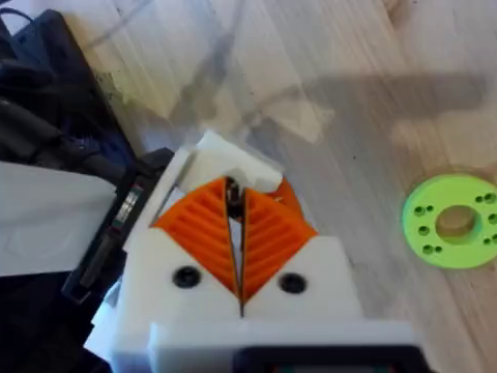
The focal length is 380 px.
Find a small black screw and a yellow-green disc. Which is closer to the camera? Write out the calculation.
Small black screw: at (185, 279), depth ≈ 14.1 cm
Yellow-green disc: at (450, 191), depth ≈ 33.6 cm
Depths: 14.1 < 33.6
Closer to the camera: small black screw
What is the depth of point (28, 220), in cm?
18.6
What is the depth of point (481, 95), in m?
0.33
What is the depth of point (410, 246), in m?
0.37
